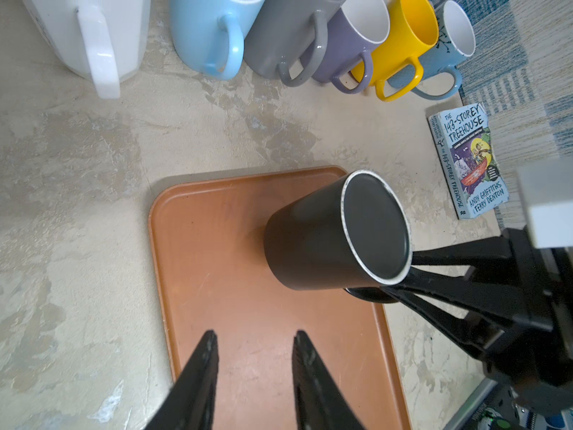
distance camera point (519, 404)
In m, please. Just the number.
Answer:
0.178
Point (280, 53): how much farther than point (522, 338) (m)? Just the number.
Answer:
0.103
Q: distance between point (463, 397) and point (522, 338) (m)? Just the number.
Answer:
0.363
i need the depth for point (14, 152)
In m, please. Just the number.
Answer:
0.170
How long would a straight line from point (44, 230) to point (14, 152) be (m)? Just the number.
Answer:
0.065
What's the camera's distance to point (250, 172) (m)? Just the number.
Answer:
0.283
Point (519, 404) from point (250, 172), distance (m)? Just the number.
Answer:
0.271
